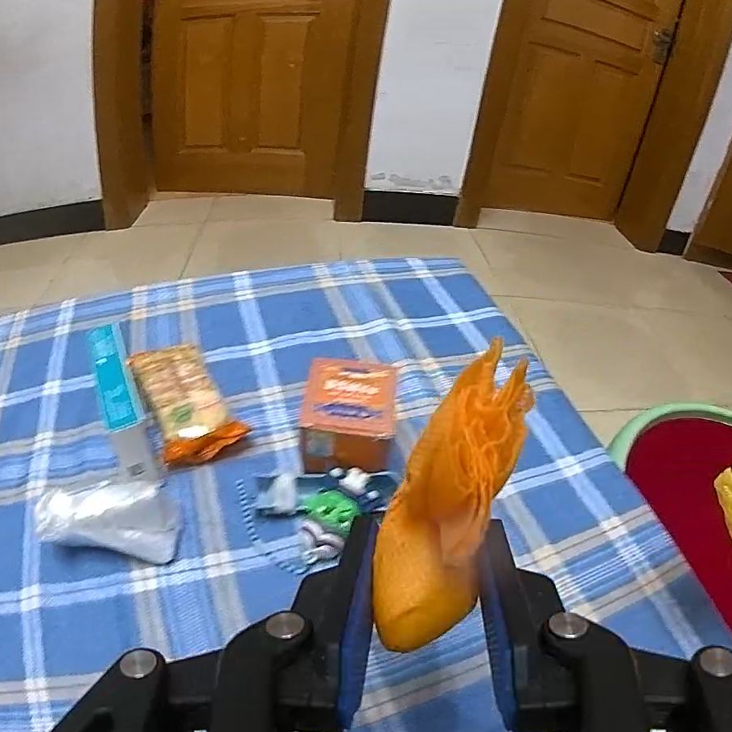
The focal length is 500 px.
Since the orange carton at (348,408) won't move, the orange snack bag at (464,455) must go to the left in the image to meet it.
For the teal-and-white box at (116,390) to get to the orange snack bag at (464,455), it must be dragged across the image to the right.
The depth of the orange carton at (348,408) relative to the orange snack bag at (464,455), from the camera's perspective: farther.
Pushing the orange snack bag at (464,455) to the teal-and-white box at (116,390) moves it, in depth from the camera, farther
